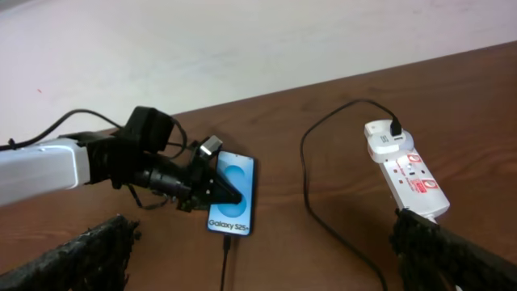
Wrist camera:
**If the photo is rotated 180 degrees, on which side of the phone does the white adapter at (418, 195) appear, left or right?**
Left.

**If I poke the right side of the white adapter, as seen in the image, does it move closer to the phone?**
Yes.

